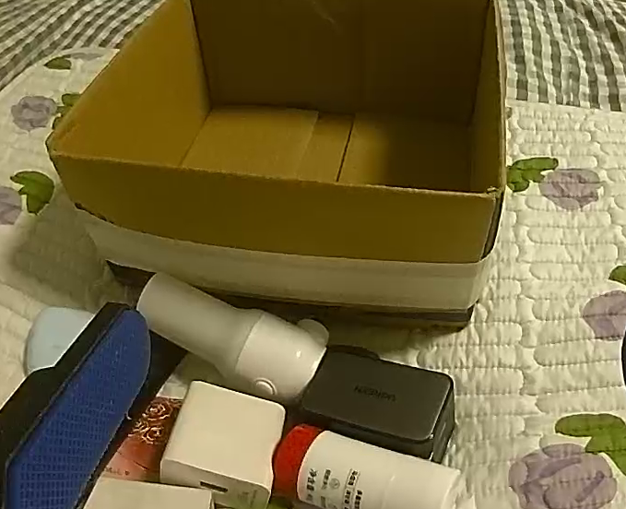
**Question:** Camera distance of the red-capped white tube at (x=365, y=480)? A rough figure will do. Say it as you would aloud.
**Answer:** Twenty-three centimetres

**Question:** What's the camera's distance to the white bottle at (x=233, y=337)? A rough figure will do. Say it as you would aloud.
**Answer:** Twenty-nine centimetres

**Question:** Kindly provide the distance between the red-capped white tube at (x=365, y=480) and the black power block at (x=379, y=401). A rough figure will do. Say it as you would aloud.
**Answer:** Four centimetres

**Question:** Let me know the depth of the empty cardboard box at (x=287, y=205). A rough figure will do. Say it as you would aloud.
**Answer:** Twenty-four centimetres

